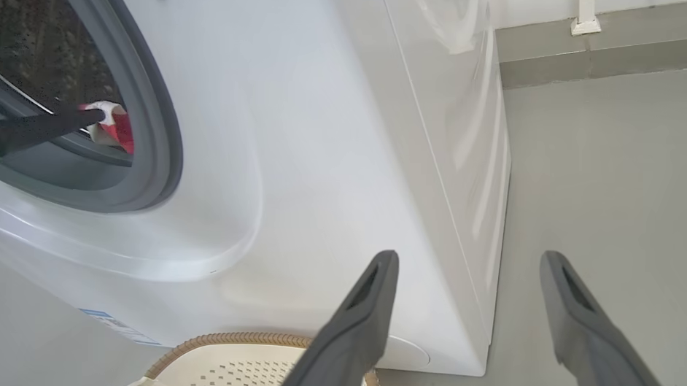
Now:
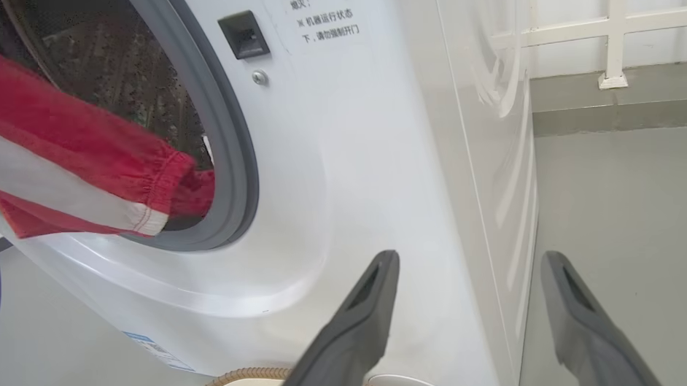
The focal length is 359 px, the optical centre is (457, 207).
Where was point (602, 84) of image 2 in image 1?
[575, 29]
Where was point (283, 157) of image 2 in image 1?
[198, 91]
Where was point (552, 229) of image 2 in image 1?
[524, 179]
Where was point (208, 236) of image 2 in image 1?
[135, 195]
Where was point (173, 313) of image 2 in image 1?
[120, 283]
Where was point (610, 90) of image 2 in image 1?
[583, 35]
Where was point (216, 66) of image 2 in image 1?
out of view
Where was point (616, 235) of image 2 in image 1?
[588, 183]
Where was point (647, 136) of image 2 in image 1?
[620, 83]
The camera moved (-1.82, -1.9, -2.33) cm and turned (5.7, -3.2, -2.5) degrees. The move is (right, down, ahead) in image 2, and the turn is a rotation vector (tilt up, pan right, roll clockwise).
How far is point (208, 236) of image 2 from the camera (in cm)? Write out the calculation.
Match in image 1: (135, 195)
Lens distortion: too large to triangulate
Depth by eye ≈ 32.5 cm
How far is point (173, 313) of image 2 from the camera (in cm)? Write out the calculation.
Match in image 1: (120, 283)
Lens distortion: too large to triangulate
Depth by eye ≈ 42.7 cm
